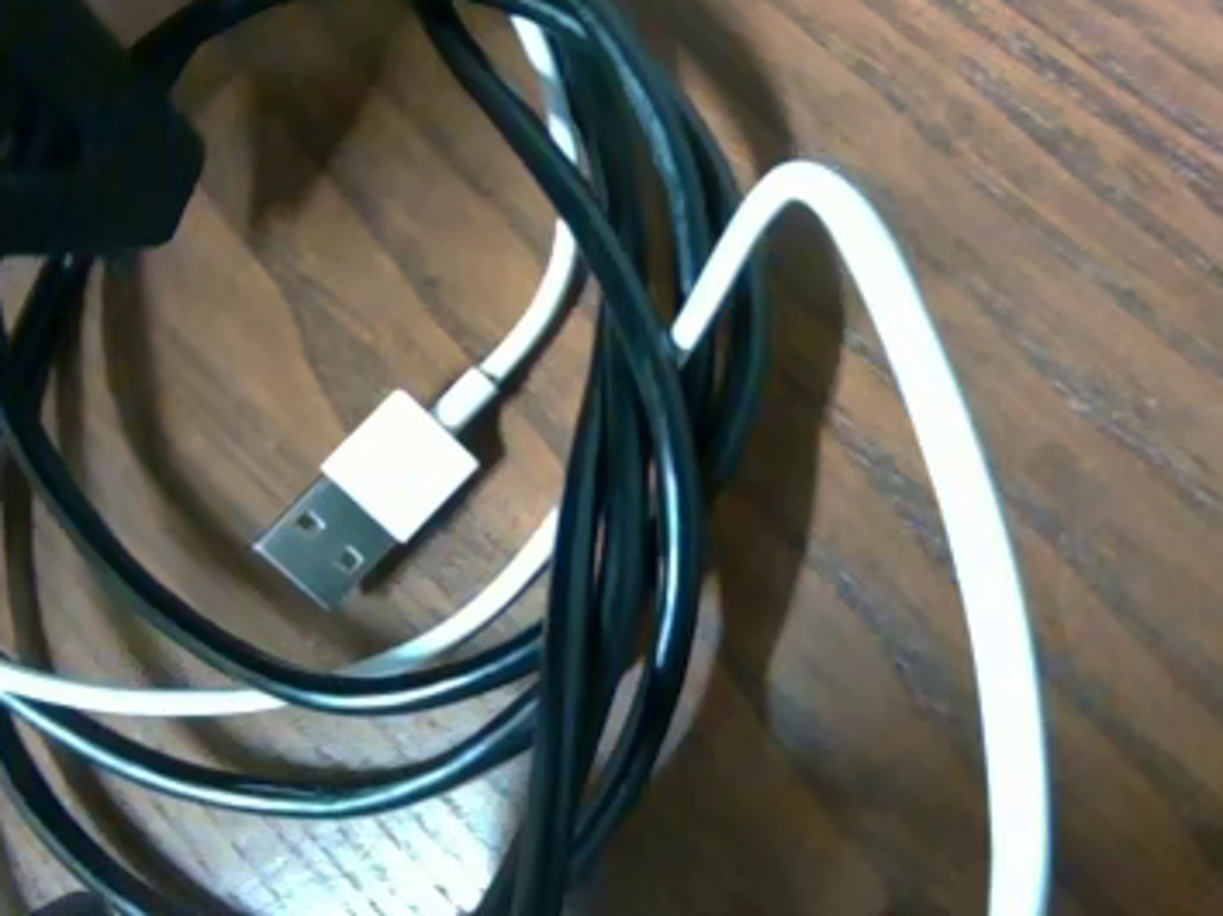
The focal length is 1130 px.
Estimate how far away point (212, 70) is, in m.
0.161
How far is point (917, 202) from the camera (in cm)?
13.1
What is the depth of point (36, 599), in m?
0.155
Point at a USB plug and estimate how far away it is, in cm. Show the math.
Pixel: (402, 464)
Edge pixels: (295, 578), (440, 425)
Size in pixels = sqrt((440 - 295)**2 + (578 - 425)**2) = 211 px
True size ~ 2.7 cm
Depth = focal length * true size / size in pixels = 1130 * 2.7 / 211 = 14.5 cm
